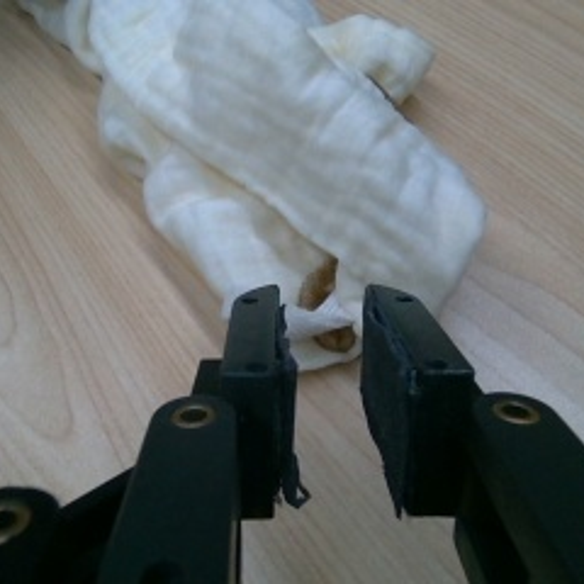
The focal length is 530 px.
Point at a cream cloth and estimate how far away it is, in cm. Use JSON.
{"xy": [298, 178], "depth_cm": 14.2}
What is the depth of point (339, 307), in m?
0.127
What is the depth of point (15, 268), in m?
0.168
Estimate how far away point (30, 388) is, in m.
0.149
